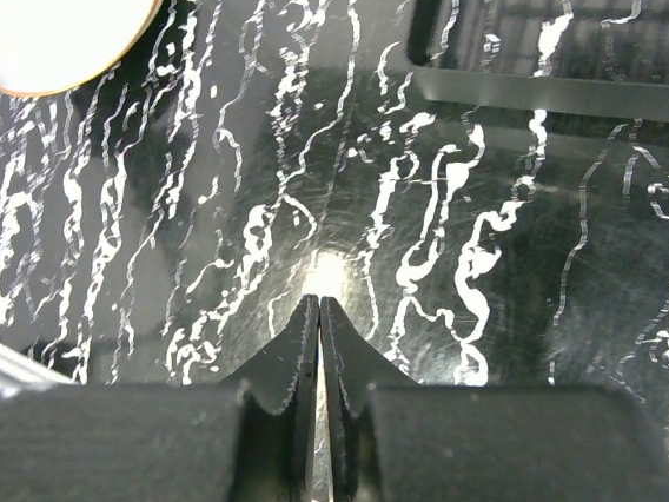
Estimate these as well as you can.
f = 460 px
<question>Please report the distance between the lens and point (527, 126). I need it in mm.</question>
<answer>Point (527, 126) sits about 306 mm away.</answer>
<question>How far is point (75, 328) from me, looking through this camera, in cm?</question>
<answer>Approximately 43.3 cm.</answer>
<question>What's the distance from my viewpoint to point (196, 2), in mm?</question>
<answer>Approximately 411 mm.</answer>
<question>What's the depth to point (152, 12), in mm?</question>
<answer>388 mm or so.</answer>
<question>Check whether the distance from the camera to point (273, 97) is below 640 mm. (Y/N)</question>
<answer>Y</answer>
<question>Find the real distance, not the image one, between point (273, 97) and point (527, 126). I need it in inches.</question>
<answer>~7.7 in</answer>
